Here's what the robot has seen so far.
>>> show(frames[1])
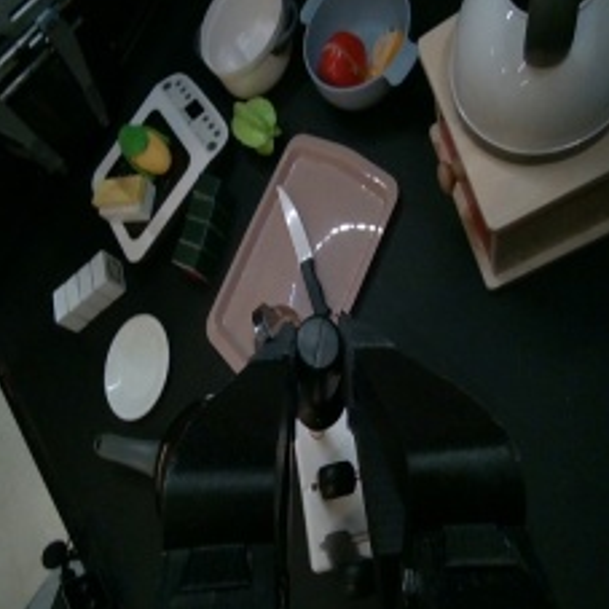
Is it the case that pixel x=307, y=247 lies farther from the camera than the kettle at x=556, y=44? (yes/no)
Yes
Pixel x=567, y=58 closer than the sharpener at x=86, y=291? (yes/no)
Yes
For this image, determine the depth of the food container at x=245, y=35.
56.9 cm
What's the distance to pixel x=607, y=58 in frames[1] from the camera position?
24.6 cm
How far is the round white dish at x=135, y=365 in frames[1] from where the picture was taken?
53.3 cm
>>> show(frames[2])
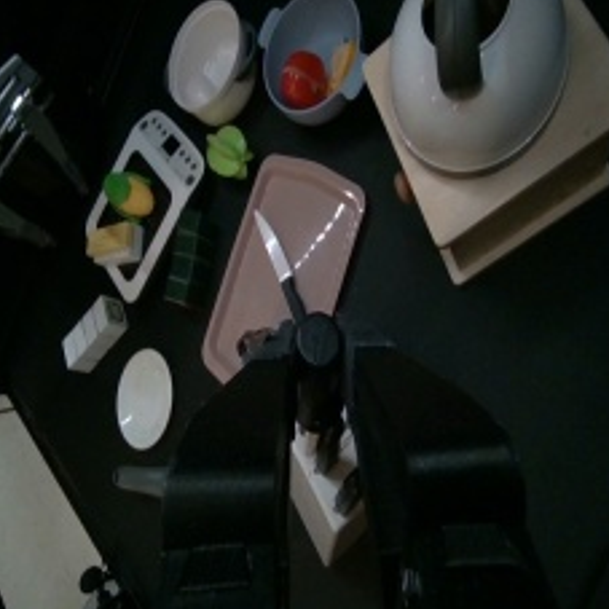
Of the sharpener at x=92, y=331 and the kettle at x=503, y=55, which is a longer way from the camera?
The sharpener
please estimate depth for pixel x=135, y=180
55.5 cm
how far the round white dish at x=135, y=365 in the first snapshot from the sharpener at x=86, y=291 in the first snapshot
10.4 cm
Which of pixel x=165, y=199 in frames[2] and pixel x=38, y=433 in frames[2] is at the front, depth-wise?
Pixel x=165, y=199 in frames[2]
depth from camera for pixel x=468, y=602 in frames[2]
6.7 cm
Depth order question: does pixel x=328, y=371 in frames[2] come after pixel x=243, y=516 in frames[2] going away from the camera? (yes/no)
Yes
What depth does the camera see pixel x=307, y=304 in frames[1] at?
46.1 cm
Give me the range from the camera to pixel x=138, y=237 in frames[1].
54.0 cm
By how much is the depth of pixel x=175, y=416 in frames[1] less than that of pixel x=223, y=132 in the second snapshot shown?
7.4 cm
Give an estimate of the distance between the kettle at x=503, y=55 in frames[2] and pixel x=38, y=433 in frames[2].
74.5 cm
